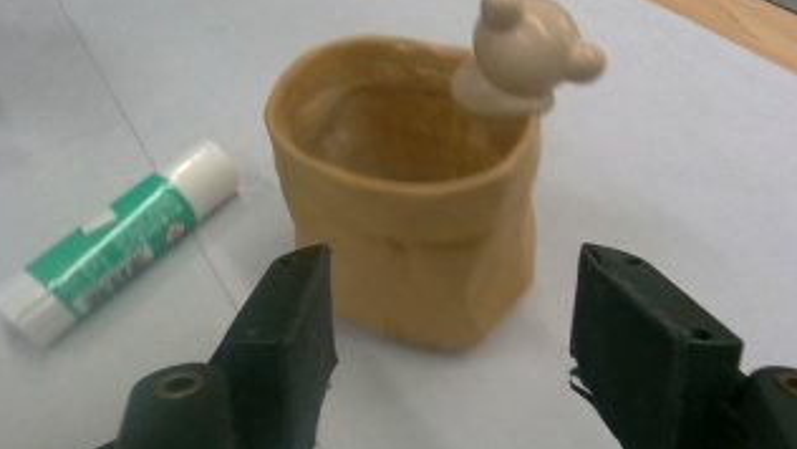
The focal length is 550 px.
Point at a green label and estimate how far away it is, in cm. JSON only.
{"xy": [104, 253], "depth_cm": 19.2}
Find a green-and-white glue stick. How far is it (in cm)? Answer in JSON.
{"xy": [51, 293], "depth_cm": 18.2}
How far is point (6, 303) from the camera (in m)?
0.178
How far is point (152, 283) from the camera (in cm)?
20.9
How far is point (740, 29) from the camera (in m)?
0.347
